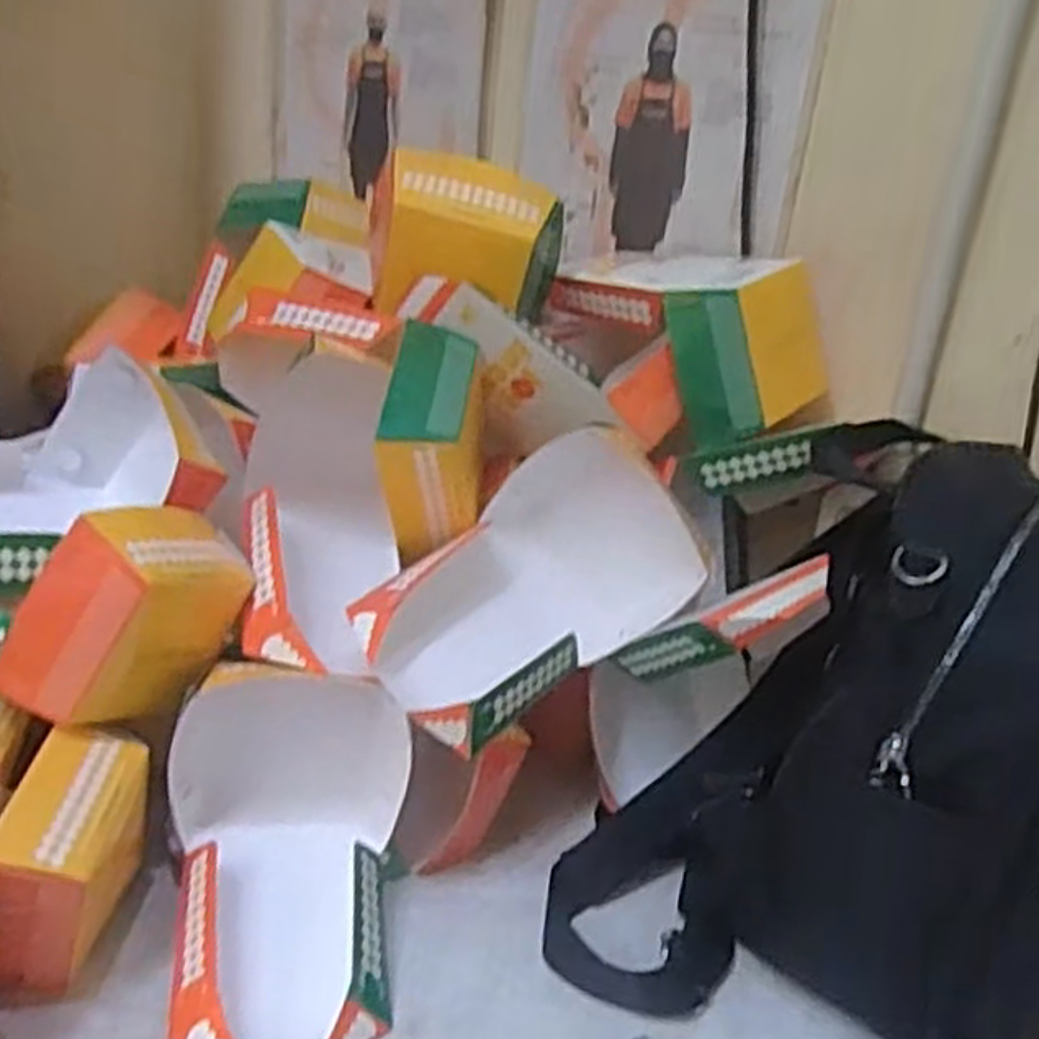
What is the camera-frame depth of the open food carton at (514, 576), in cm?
62.5
